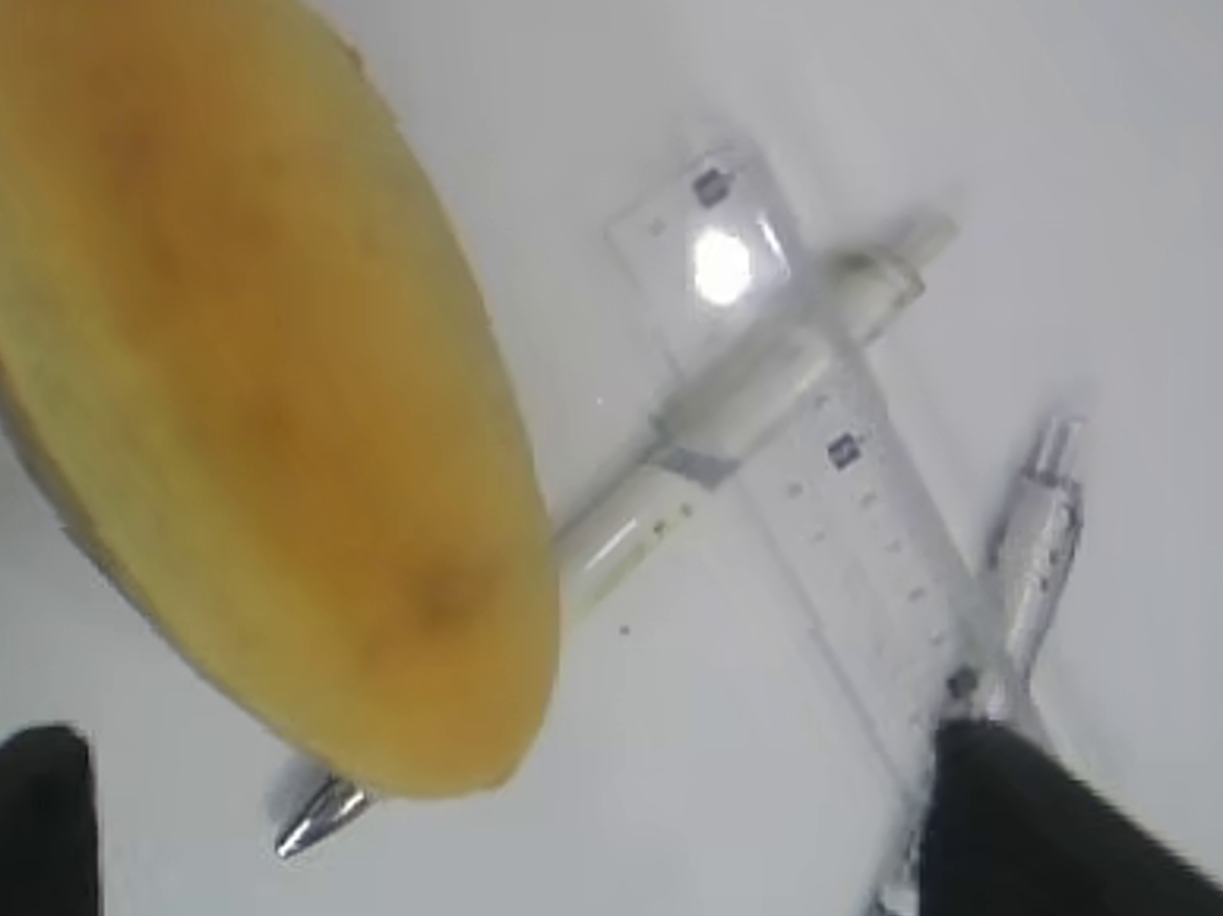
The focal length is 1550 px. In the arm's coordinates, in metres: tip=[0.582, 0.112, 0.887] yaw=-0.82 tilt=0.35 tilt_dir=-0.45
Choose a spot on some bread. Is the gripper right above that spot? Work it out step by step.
Bread: at (232, 333)
Going straight down, the gripper lands at: (336, 577)
Error right in the image ≈ -0.011 m
Error up in the image ≈ 0.028 m
Image right, in the arm's axes = (cos(yaw), sin(yaw)) = (cos(-0.82), sin(-0.82)) = (0.682, -0.731)
Image up, in the arm's axes = (-sin(yaw), cos(yaw)) = (0.731, 0.682)
Move = error right * image right + error up * image up = -0.011 * (0.682, -0.731) + 0.028 * (0.731, 0.682) = (0.013, 0.027) m
Goal = tip + move = (0.582, 0.112) + (0.013, 0.027) = (0.595, 0.139) m
Distance to move = sqrt(0.013^2 + 0.027^2) = 0.030 m
Lined up (within 0.02 m)? 0.030 >= 0.02, so no
